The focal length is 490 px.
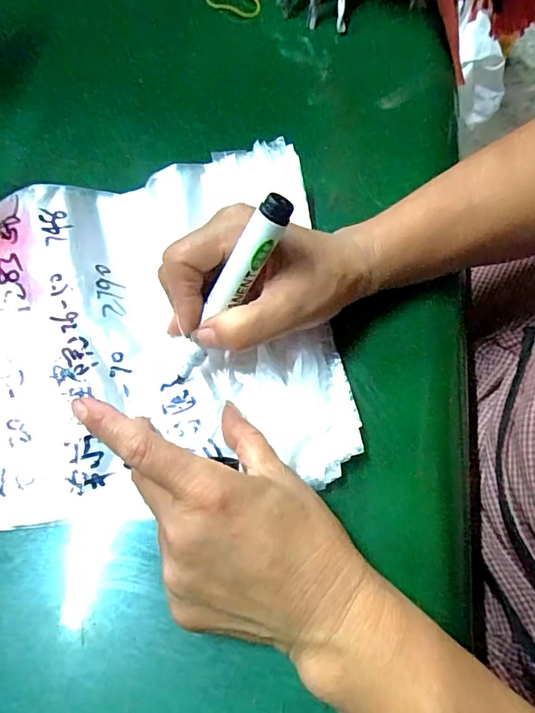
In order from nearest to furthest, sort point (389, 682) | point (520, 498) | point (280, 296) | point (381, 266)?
point (389, 682)
point (280, 296)
point (381, 266)
point (520, 498)

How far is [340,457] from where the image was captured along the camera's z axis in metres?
0.255

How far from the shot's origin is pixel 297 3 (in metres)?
0.443

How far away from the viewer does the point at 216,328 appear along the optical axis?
0.806 ft

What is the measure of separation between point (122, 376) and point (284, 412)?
99mm

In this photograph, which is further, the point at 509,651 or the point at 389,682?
the point at 509,651

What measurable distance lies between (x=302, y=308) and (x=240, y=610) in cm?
14.1

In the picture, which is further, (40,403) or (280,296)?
(40,403)

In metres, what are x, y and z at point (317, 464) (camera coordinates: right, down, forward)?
(0.026, 0.057, 0.256)

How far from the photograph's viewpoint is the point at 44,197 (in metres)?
0.316

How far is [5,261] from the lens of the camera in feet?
1.001

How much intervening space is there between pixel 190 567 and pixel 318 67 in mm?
490

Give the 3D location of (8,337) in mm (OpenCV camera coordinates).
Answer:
(-156, -12, 293)

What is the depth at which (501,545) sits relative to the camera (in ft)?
1.209

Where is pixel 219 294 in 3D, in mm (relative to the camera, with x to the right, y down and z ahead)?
(-24, -31, 245)

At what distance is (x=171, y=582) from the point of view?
210 mm

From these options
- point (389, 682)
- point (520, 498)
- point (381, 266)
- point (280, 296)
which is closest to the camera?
point (389, 682)

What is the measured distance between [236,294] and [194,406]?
7.6cm

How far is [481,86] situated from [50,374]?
76.9cm

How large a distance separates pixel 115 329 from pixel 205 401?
70 mm

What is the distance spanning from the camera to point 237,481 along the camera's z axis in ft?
0.693

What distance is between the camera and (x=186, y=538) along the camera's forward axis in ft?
0.668

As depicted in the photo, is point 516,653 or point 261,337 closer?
point 261,337
